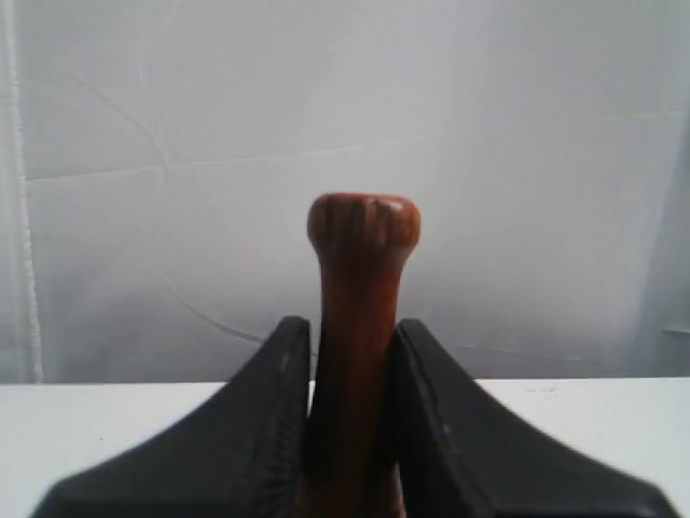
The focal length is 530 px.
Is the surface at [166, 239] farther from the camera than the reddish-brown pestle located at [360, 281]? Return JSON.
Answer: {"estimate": true}
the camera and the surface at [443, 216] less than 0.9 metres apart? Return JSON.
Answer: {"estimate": true}
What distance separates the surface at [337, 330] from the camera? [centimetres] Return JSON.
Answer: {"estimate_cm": 10}
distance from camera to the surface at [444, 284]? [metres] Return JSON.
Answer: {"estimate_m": 0.50}
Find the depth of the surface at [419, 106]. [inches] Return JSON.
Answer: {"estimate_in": 18}
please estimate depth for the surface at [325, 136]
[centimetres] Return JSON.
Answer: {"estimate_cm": 47}
